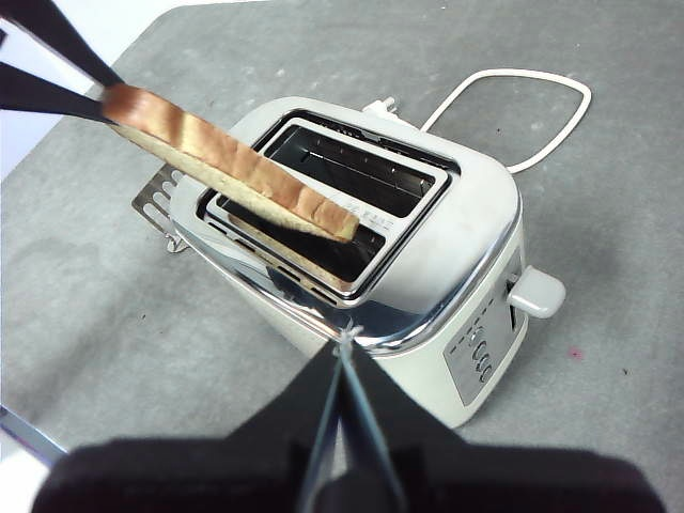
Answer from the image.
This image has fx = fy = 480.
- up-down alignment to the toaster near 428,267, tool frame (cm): down by 3.1
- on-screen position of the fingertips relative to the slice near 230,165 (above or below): below
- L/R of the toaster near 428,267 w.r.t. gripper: right
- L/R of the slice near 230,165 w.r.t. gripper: left
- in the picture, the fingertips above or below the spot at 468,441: above
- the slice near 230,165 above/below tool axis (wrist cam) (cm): up by 3.1
